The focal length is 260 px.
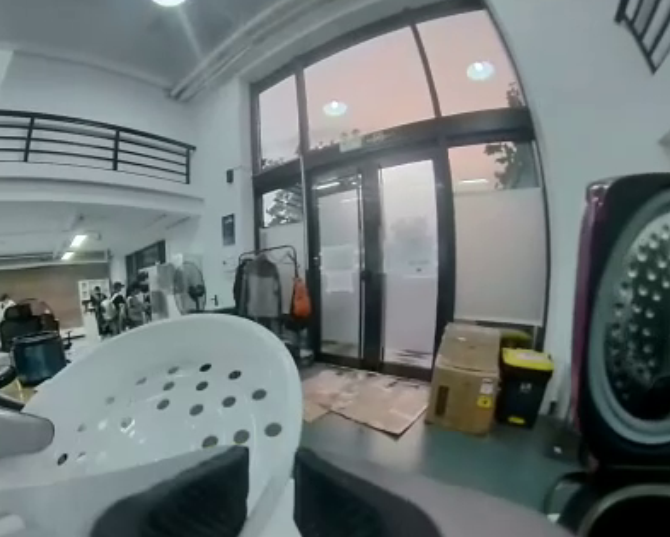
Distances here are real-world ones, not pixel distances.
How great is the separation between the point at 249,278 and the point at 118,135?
9.881 ft

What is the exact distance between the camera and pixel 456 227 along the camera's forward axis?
259.8 cm

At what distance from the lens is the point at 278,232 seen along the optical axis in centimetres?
364.1

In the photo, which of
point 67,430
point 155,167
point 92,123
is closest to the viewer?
point 67,430

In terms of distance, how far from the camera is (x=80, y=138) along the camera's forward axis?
7.900 ft

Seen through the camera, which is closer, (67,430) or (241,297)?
(67,430)

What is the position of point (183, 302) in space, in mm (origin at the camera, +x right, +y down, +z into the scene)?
(-2352, 468, 3529)

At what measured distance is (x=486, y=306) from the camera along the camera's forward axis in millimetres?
2432

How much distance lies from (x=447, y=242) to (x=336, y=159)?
5.185 feet

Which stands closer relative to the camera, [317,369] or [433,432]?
[433,432]

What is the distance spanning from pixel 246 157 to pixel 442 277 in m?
3.130

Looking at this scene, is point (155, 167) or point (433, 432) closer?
point (433, 432)

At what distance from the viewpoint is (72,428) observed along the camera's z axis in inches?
3.51

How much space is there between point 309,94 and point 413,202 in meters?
2.125

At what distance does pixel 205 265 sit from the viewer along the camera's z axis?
391.2 centimetres

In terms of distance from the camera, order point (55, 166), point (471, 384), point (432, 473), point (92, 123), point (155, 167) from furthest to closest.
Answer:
point (155, 167) > point (92, 123) > point (55, 166) > point (471, 384) > point (432, 473)

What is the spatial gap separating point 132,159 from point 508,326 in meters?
5.245

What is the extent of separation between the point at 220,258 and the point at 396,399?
10.252 ft

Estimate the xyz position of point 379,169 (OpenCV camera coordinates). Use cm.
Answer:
(51.4, -111.0, 295.9)

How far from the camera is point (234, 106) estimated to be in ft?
11.944

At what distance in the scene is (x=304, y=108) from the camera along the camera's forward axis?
3.415 m

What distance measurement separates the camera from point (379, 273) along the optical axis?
9.592ft

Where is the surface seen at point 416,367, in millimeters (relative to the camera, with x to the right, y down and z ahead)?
(919, 1028, 2667)
